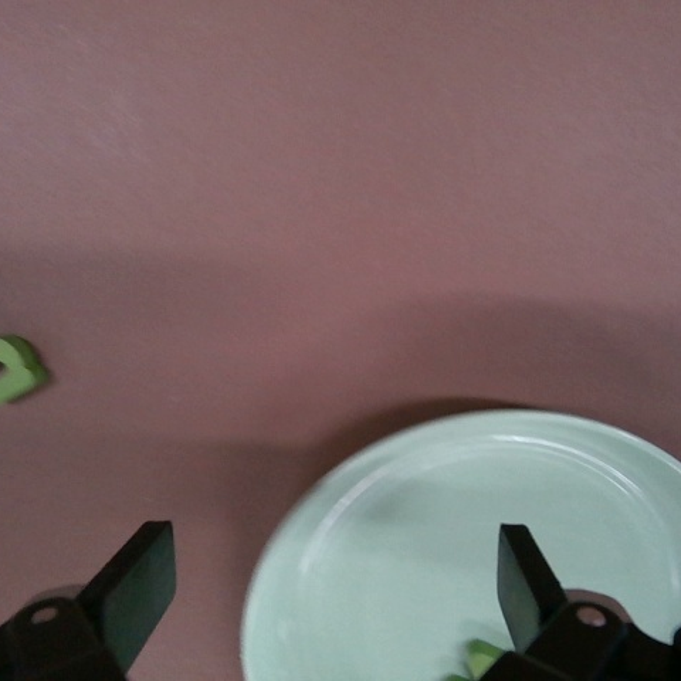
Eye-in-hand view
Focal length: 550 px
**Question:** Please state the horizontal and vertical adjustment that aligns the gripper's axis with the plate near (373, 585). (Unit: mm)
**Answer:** 12 millimeters to the right, 42 millimeters down

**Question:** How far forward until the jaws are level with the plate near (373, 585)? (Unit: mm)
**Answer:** 60 millimeters

